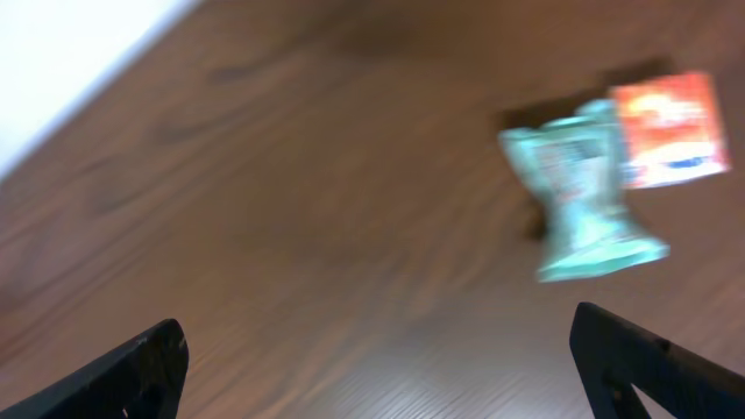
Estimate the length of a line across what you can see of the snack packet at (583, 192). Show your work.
Real size ≈ 11.6 cm
Edge pixels: (562, 118), (607, 273)
Apparent size = √((607 − 562)² + (273 − 118)²) = 161 px
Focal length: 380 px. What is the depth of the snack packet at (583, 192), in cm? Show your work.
Depth = focal length × real size ÷ apparent size = 380 × 11.6 ÷ 161 = 27.4 cm
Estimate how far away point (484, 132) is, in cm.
31.1
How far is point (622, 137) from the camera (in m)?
0.269
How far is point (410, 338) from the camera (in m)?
0.314
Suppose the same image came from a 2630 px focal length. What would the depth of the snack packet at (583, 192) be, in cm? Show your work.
Depth = focal length × real size ÷ apparent size = 2630 × 11.6 ÷ 161 = 189.5 cm
